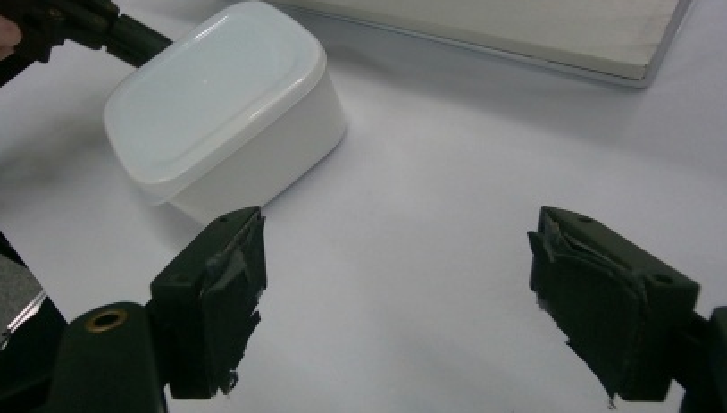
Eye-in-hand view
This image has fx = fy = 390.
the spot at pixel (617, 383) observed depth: 7.1 centimeters
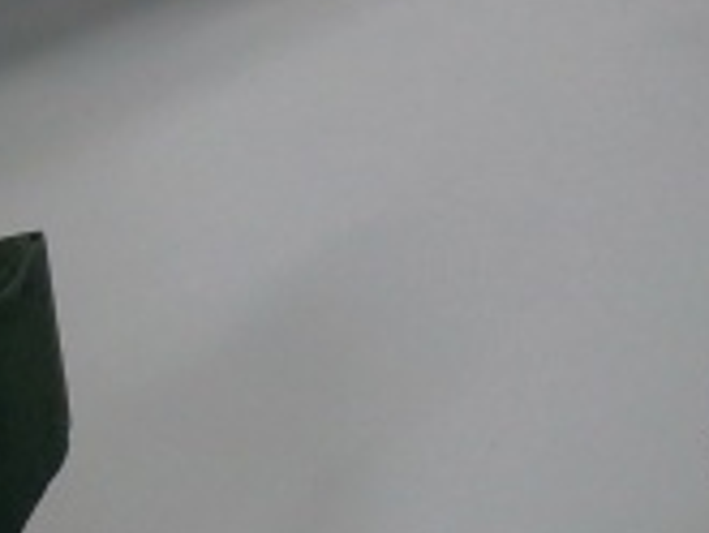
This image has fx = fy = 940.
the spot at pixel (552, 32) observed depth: 27.2 centimeters
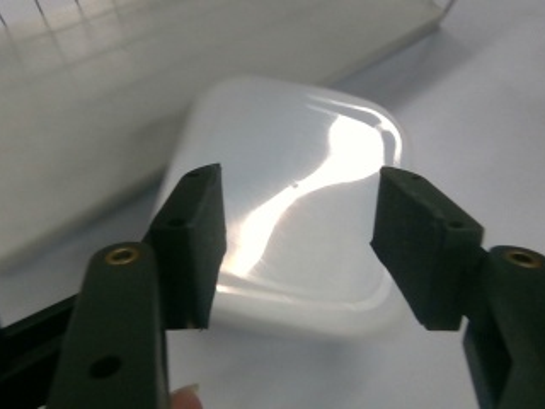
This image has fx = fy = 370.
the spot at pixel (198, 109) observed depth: 18.5 centimeters
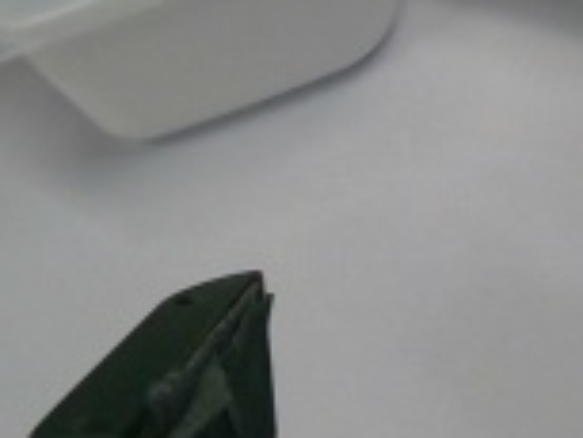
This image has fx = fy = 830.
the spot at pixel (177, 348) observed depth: 8.5 centimeters
